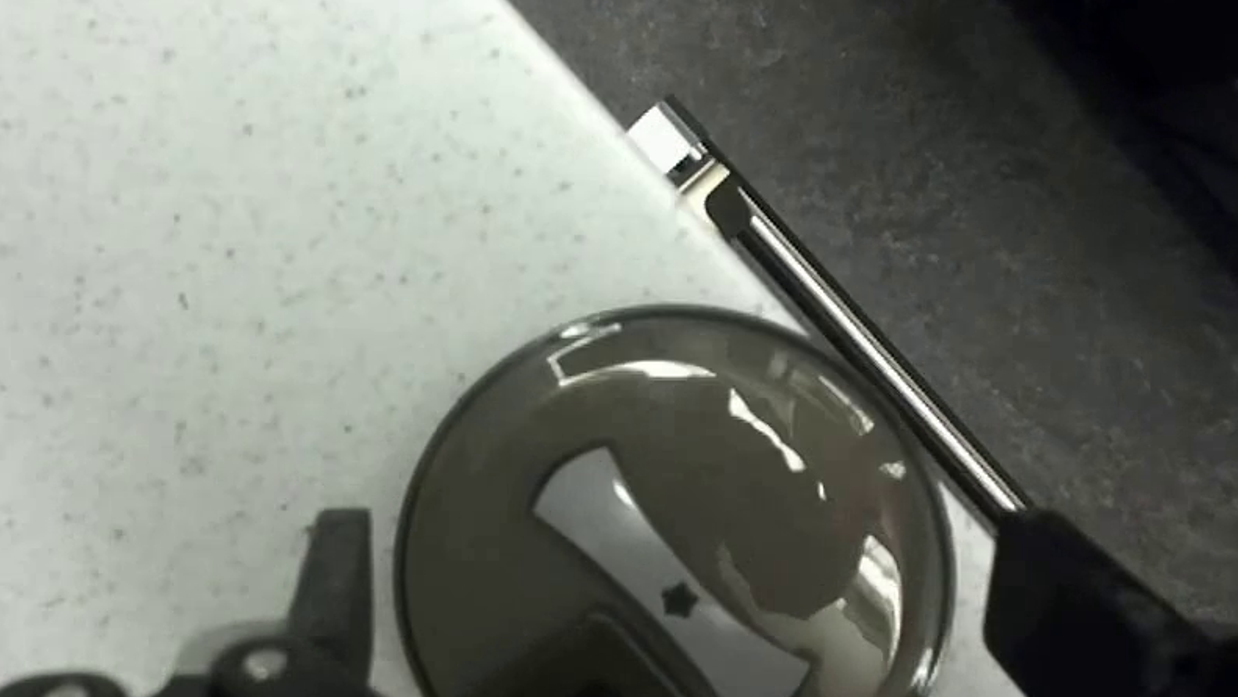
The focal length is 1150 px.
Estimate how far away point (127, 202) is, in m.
0.24
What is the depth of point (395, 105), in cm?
23.2
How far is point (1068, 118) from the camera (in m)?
1.00
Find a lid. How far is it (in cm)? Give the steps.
Position in the image: (675, 481)
Endpoints: (421, 462), (949, 605)
Apparent span = √((949 − 421)² + (605 − 462)²) = 547 px
Actual span ≈ 10.9 cm
Depth = focal length × actual span ÷ apparent span = 1150 × 10.9 ÷ 547 = 22.9 cm
